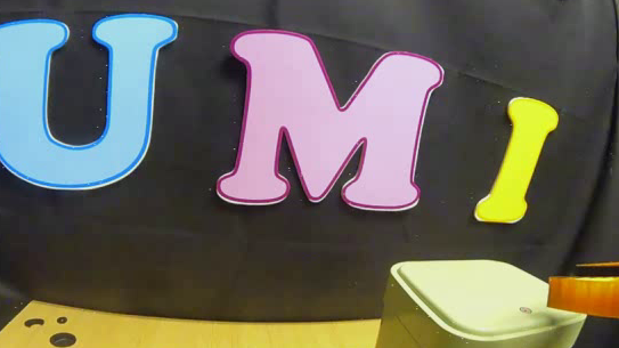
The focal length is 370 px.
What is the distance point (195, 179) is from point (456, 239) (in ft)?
1.694

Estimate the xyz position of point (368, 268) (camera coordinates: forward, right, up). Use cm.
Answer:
(66.7, 11.6, -20.1)

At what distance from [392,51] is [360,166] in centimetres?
22.4

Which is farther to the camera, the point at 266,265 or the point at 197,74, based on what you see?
the point at 266,265

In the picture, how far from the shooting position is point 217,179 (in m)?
0.543

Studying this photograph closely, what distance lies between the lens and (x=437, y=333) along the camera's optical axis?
0.944ft

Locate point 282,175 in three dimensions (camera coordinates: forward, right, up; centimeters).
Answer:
(56.4, -4.2, -0.2)

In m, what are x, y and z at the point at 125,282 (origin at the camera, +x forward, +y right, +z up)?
(0.561, -0.322, -0.216)

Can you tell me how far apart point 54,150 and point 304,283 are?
1.662 ft

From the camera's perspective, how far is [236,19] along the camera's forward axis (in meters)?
0.487

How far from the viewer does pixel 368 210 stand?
626 mm

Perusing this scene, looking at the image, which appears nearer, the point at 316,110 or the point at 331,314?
the point at 316,110

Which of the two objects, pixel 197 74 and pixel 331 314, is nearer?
pixel 197 74

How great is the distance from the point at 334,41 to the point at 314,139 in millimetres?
181

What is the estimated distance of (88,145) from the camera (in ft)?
1.536

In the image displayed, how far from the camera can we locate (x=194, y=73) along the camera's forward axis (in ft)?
1.606

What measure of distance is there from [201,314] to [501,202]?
644mm

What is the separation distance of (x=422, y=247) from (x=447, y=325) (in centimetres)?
40.3

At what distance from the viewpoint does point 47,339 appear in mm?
474

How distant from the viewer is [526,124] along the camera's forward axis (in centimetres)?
64.3

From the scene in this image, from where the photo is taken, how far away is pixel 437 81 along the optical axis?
23.62 inches
